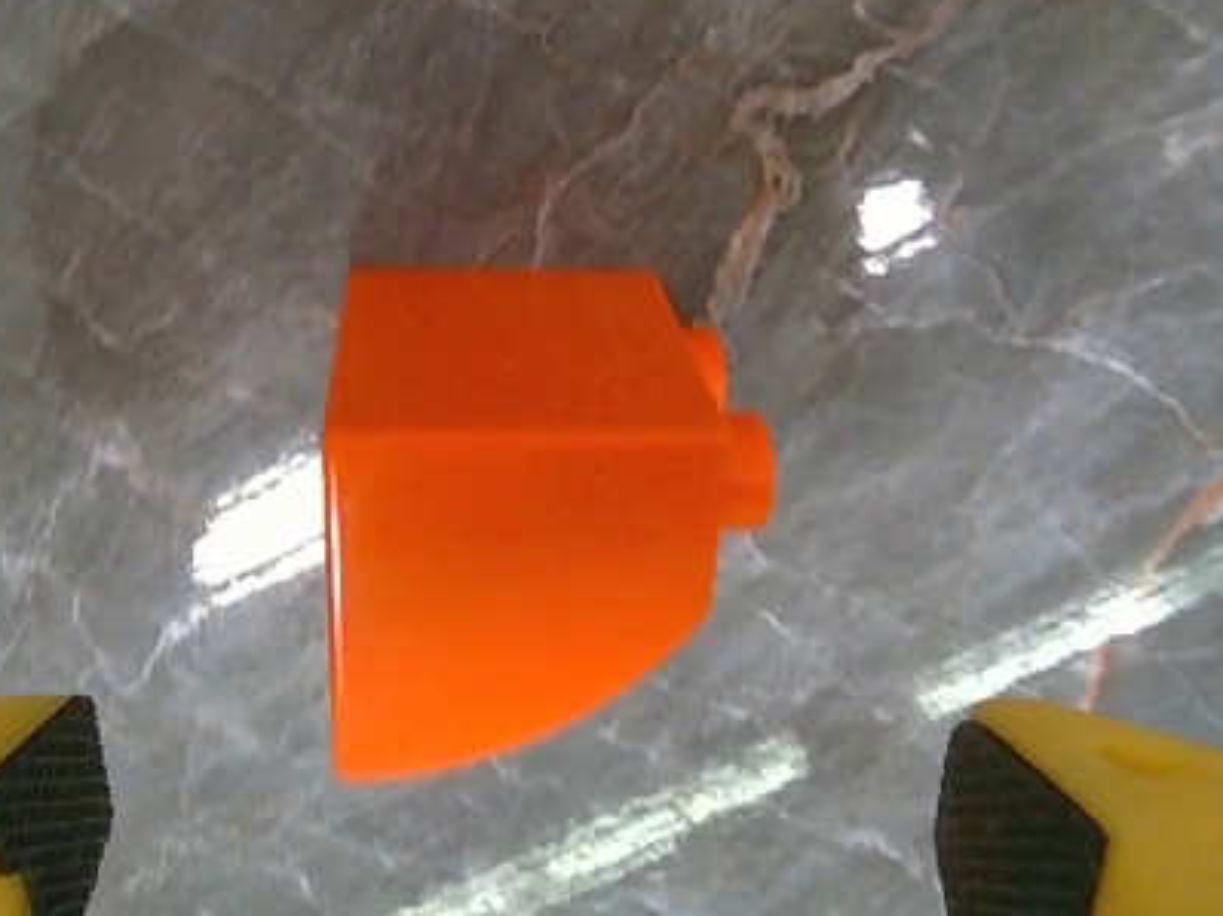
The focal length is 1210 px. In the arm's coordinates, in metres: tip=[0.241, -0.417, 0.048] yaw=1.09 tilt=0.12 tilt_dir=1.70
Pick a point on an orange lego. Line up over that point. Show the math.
Orange lego: at (537, 464)
Spot straight below the gripper: (521, 749)
Offset right in the image ≈ 0.001 m
Offset up in the image ≈ 0.026 m
Image right, in the arm's axes = (cos(yaw), sin(yaw)) = (cos(1.09), sin(1.09)) = (0.462, 0.887)
Image up, in the arm's axes = (-sin(yaw), cos(yaw)) = (-0.887, 0.462)
Move = offset right · image right + offset up · image up = 0.001 · (0.462, 0.887) + 0.026 · (-0.887, 0.462) = (-0.023, 0.013) m
Goal = tip + move = (0.241, -0.417) + (-0.023, 0.013) = (0.218, -0.404) m
Length of the move = √((-0.023)² + 0.013²) = 0.026 m
Lined up before the move (within 0.02 m)? 0.026 ≥ 0.02, so no
